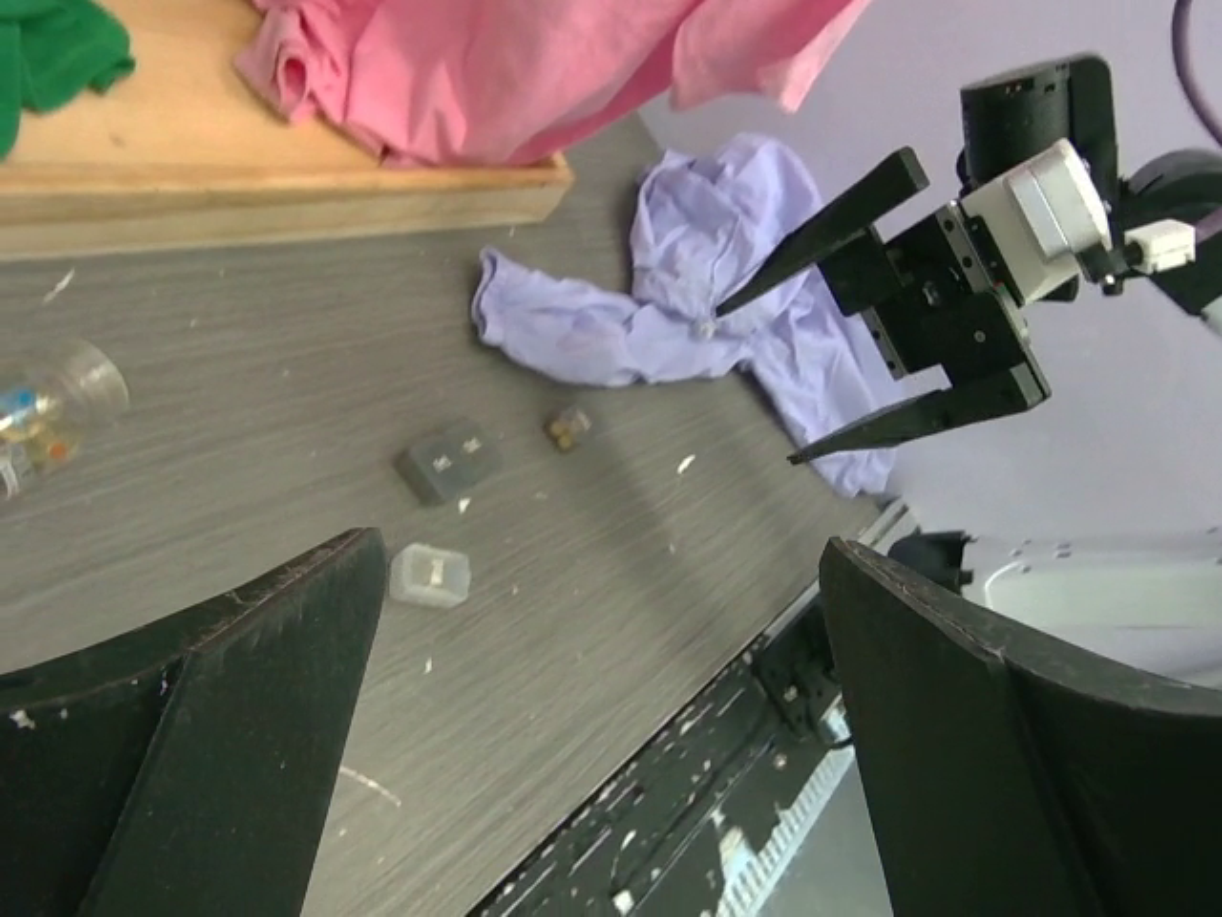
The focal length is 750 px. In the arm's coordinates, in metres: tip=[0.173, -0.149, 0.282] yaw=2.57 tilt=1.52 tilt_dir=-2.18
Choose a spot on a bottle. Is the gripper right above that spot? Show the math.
Bottle: at (65, 390)
Going straight down, the gripper lands at: (215, 784)
Gap right in the image ≈ -0.113 m
Gap up in the image ≈ 0.133 m
Image right, in the arm's axes = (cos(yaw), sin(yaw)) = (cos(2.57), sin(2.57)) = (-0.841, 0.541)
Image up, in the arm's axes = (-sin(yaw), cos(yaw)) = (-0.541, -0.841)
Move = gap right * image right + gap up * image up = -0.113 * (-0.841, 0.541) + 0.133 * (-0.541, -0.841) = (0.023, -0.173) m
New position = tip + move = (0.173, -0.149) + (0.023, -0.173) = (0.196, -0.322) m
Length of the move = sqrt(0.023^2 + (-0.173)^2) = 0.175 m
Lined up (within 0.02 m)? 0.175 >= 0.02, so no
